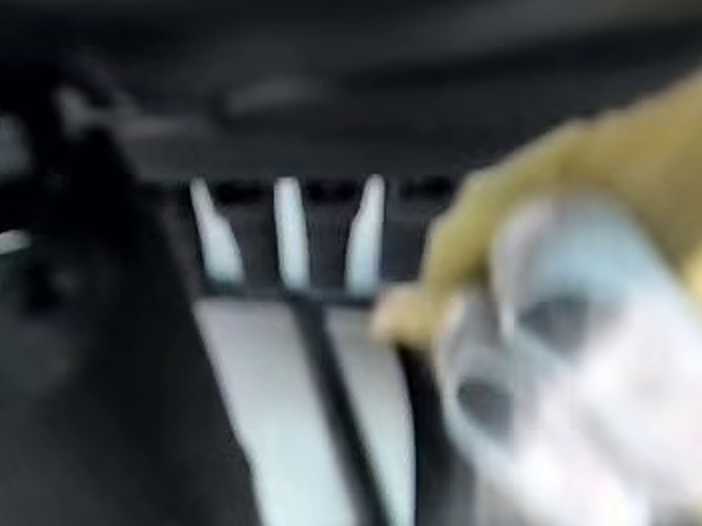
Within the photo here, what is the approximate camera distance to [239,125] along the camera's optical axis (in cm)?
6.6

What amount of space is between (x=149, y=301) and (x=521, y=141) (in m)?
0.05

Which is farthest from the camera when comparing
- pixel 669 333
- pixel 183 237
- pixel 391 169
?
pixel 669 333

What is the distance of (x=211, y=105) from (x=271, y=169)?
0.057ft

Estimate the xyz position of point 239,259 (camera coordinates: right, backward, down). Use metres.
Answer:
(-0.025, -0.133, -0.001)

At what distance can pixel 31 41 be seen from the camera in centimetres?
5.2

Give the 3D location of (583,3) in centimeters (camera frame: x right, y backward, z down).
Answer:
(1.9, -5.3, -2.2)

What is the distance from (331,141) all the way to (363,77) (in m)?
0.01

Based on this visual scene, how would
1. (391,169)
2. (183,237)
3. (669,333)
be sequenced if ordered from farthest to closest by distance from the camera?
(669,333), (183,237), (391,169)

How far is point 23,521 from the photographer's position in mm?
61

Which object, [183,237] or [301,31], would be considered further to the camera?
[183,237]

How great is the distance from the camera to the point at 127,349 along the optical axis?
0.06m

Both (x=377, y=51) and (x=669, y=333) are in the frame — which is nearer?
(x=377, y=51)

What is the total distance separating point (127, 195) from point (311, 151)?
0.02m

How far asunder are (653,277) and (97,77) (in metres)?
0.41

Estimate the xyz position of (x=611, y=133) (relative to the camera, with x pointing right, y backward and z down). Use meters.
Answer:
(0.195, -0.473, -0.097)

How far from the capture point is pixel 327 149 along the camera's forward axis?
7.4 centimetres

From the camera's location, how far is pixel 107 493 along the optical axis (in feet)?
0.21

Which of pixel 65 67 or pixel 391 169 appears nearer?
pixel 65 67

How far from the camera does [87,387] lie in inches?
2.38

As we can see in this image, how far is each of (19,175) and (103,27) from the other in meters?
0.02

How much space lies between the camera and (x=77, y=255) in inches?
2.40

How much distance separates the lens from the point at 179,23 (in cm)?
5.2
